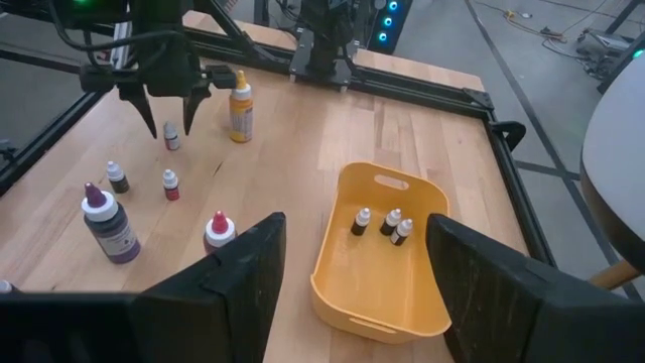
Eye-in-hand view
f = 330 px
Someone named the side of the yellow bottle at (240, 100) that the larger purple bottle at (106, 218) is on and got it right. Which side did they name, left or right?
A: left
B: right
A
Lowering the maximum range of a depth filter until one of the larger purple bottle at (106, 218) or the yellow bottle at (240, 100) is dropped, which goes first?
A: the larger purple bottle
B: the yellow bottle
B
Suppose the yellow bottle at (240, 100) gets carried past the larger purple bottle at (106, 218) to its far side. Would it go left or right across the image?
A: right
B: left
B
